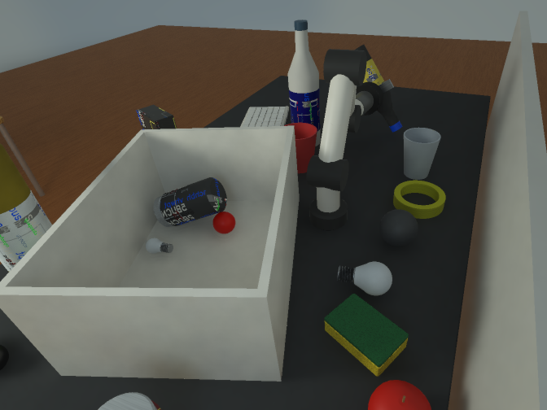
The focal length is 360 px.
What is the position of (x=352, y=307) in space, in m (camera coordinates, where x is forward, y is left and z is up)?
(0.506, -0.114, -0.147)

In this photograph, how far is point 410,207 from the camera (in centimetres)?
68.1

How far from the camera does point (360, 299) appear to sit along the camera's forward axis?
51.6cm

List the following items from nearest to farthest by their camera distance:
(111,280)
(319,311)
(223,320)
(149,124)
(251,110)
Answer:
(223,320)
(319,311)
(111,280)
(149,124)
(251,110)

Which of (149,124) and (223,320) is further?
(149,124)

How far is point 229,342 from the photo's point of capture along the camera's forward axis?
0.421 m

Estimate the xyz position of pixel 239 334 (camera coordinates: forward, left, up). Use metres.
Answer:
(0.409, 0.037, -0.146)

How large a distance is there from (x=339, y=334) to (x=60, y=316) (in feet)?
1.105

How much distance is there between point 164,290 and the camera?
386 millimetres

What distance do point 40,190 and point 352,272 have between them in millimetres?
2112

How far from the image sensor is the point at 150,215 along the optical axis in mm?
737

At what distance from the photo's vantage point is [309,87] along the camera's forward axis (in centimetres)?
85.8

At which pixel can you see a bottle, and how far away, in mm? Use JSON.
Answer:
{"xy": [304, 82], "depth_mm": 850}

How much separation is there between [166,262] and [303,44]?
560 mm

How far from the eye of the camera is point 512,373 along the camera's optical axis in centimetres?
24.8

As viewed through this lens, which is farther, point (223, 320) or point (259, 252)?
point (259, 252)

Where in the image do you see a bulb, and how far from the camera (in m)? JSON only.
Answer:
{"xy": [158, 246], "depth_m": 0.665}

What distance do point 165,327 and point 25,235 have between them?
1.089 feet

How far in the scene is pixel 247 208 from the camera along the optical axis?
763 millimetres
